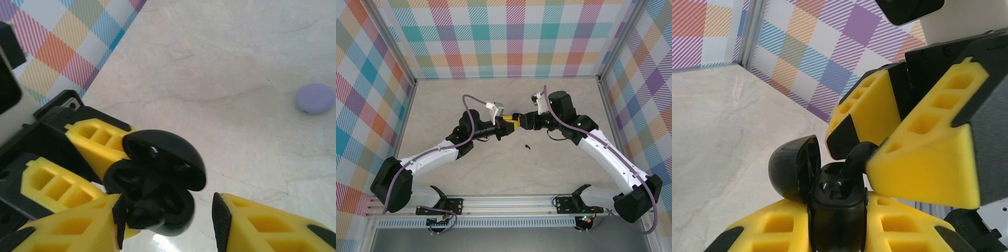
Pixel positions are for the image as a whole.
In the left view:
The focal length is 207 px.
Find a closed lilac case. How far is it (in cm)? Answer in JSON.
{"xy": [316, 98], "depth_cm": 30.9}
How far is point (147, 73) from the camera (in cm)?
56.0
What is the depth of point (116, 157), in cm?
11.4
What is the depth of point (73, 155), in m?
0.138
